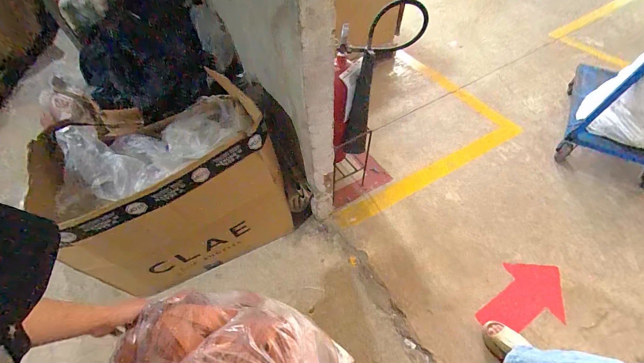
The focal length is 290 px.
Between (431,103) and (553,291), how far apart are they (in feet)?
4.076

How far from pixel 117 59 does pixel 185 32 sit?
414 mm

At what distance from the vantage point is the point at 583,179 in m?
1.740

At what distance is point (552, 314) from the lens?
122.1 cm

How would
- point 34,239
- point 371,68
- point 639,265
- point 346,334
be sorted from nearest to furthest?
point 34,239
point 371,68
point 346,334
point 639,265

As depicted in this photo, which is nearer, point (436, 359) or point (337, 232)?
point (436, 359)

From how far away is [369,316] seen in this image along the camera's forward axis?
120.4 cm

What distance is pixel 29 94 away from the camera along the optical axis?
197.4 cm

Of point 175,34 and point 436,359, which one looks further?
point 175,34

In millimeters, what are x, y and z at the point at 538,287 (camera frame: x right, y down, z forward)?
(955, 466, 1282)

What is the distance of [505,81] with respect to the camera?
2167mm

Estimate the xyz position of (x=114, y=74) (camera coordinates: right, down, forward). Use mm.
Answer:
(-1005, -520, 1410)

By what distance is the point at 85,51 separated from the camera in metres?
1.409

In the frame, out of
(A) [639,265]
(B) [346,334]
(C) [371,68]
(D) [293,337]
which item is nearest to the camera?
(D) [293,337]

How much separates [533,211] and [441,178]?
1.614 ft

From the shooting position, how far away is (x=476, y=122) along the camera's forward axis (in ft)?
6.088

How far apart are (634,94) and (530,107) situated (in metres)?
0.757

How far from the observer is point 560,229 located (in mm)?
1464

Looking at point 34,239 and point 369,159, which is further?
point 369,159

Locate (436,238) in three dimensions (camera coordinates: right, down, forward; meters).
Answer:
(0.564, 0.279, 1.433)

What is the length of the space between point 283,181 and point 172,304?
0.716 metres

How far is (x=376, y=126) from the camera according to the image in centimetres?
186.2

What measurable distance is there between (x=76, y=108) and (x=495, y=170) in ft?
8.469
